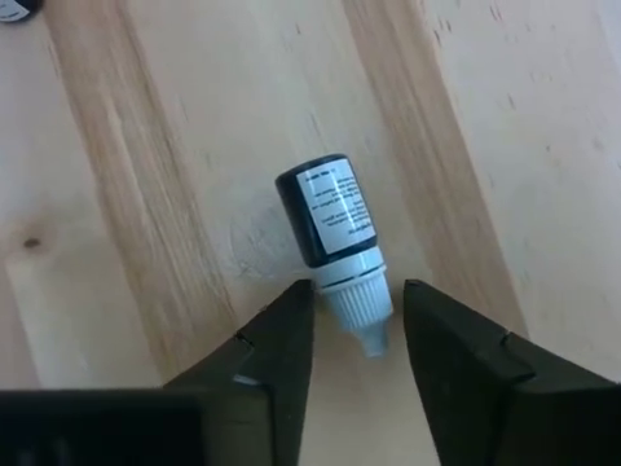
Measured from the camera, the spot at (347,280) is 9.6 centimetres away.
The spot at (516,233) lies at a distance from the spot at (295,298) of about 6.2 centimetres.
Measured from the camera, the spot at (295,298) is 9.2 centimetres away.
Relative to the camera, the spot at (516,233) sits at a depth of 10.9 centimetres.
